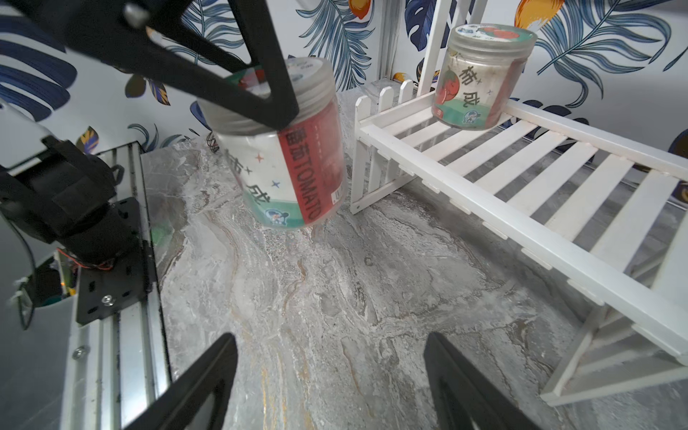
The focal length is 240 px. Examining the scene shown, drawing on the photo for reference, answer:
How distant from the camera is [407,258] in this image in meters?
0.34

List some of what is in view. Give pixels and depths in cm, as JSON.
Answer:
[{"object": "tomato seed container", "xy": [283, 163], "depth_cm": 13.7}]

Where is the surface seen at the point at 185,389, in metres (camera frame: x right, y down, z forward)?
(-0.040, 0.046, 0.066)

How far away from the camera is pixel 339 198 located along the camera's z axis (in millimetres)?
179

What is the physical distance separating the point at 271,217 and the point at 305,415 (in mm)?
184

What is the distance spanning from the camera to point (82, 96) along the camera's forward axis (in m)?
0.46

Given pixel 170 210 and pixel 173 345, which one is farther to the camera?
pixel 170 210

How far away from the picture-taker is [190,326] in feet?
0.91

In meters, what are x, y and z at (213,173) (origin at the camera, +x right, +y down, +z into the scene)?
(-0.227, -0.064, 0.456)

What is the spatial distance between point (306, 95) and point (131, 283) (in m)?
0.33

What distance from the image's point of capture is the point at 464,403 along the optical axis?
0.07 metres

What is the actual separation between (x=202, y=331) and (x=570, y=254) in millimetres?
345

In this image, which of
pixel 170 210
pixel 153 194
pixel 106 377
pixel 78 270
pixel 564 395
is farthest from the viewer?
pixel 153 194

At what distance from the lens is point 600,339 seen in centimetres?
23.7

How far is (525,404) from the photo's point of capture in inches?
9.07

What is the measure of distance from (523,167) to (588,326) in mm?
177

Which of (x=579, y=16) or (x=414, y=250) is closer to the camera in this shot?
(x=414, y=250)

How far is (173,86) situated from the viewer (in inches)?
3.61
